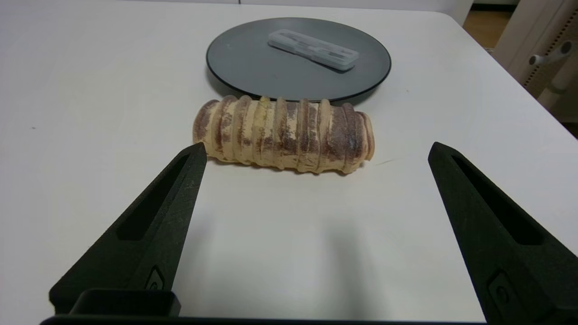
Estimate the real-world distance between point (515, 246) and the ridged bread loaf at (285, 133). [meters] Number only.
0.177
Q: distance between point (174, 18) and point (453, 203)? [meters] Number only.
0.558
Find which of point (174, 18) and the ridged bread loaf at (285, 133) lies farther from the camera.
point (174, 18)
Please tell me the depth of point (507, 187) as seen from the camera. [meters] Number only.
0.250
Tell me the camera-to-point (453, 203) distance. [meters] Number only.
0.107
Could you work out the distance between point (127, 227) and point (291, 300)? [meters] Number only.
0.124
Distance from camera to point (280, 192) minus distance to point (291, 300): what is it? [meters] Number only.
0.061
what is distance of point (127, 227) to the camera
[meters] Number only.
0.083
